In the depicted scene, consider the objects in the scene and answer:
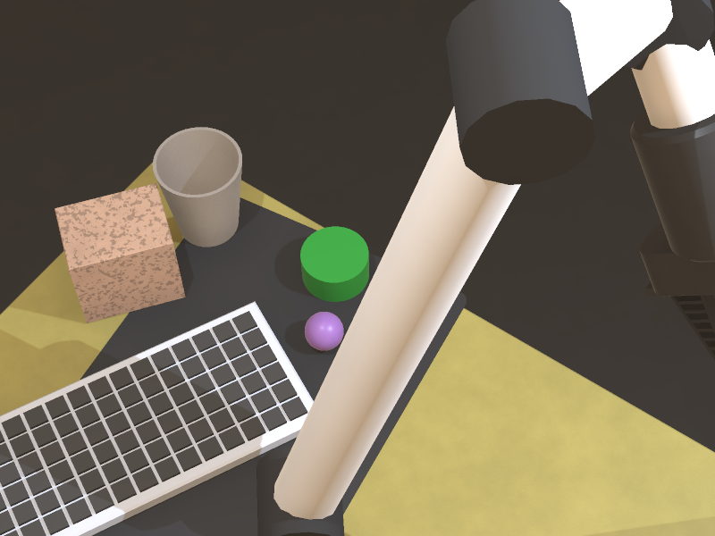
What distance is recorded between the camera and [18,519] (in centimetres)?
110.7

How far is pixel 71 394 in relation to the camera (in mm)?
1169

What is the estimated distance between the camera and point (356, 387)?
0.77m

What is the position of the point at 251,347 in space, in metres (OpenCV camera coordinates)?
(-0.089, 0.067, 1.190)

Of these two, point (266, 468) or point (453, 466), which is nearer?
point (266, 468)

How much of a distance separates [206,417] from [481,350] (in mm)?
239

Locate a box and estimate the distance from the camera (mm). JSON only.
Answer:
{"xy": [120, 253], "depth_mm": 1166}

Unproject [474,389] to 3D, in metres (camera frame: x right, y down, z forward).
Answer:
(0.098, 0.102, 1.183)

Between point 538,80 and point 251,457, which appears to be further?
point 251,457

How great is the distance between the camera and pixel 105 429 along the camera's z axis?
1.15m

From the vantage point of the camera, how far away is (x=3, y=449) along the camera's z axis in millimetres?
1142

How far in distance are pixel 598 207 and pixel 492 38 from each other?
1478mm

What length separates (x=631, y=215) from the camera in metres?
2.02

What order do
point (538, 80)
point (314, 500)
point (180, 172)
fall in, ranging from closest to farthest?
point (538, 80)
point (314, 500)
point (180, 172)

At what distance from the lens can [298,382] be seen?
1174 mm

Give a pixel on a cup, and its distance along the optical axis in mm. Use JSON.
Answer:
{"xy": [199, 173], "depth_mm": 1270}

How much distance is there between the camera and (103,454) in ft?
3.73

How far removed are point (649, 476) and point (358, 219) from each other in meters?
0.95

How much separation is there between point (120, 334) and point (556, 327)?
843 mm
